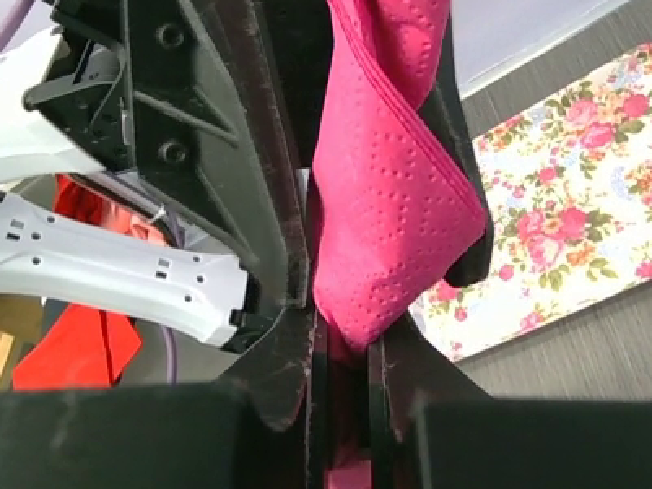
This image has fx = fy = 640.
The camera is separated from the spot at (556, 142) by 22.3 inches.
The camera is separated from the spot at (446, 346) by 21.7 inches.
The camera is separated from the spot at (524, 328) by 20.0 inches.
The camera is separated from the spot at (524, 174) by 22.7 inches.
